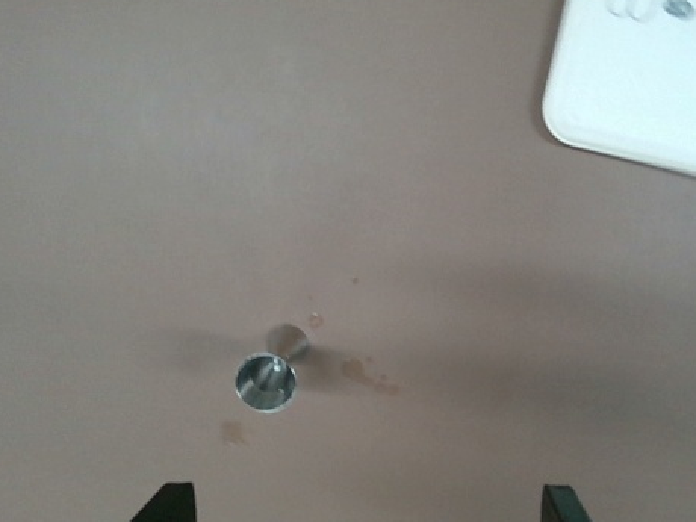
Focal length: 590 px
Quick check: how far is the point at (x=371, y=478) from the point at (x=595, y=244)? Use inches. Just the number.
12.7

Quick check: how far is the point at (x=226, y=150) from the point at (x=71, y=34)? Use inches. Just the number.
6.4

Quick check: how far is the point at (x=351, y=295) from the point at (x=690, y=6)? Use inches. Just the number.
16.0

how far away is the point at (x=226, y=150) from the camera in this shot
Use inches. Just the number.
21.8

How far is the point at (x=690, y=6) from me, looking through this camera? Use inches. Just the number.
20.3

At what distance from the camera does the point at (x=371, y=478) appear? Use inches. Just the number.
22.9

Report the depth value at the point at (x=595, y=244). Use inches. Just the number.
21.4

